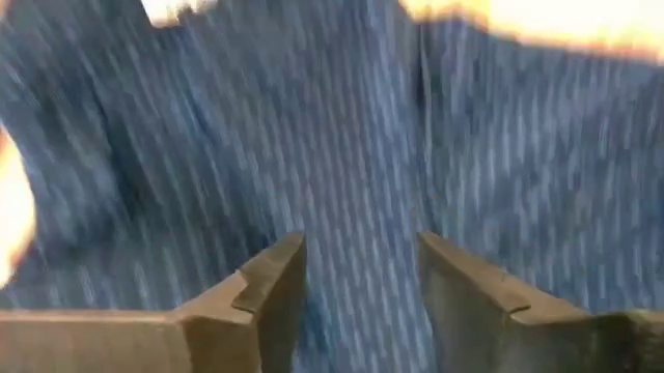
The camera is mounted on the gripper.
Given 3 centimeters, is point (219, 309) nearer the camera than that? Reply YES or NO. NO.
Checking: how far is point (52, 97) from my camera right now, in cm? 20.2 centimeters.
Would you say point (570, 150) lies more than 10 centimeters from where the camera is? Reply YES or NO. YES.
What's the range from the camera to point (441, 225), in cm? 23.6 centimeters.
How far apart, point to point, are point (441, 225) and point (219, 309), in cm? 20.1 centimeters.
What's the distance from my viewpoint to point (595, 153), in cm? 24.4 centimeters.
